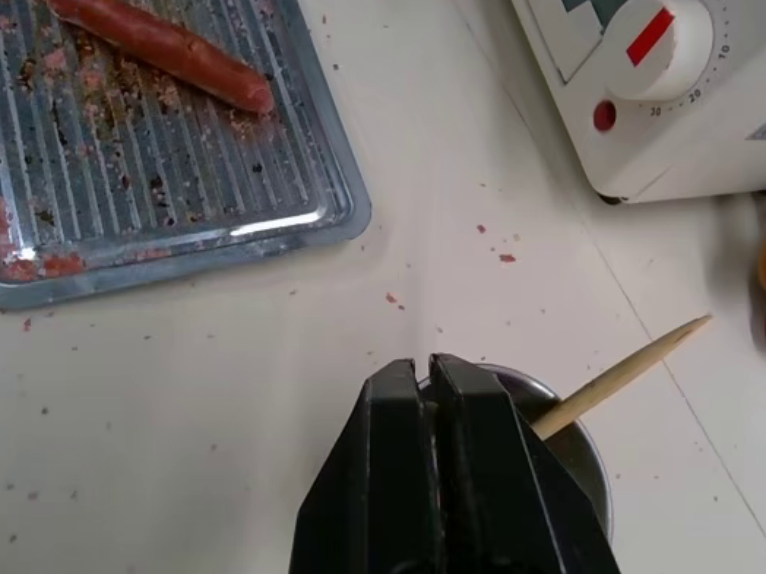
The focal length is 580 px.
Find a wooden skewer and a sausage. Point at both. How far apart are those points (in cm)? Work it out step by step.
Wooden skewer: at (614, 379), depth ≈ 12.5 cm
Sausage: at (139, 34), depth ≈ 22.6 cm
Gap across the image ≈ 19.6 cm
Depth gap = 22.6 − 12.5 = 10.1 cm
Straight-line distance = √(gap across the image² + depth gap²) = √(19.6² + 10.1²) = 22.0 cm
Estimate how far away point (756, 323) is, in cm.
32.5
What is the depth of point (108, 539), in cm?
18.4
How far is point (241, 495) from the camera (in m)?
0.20
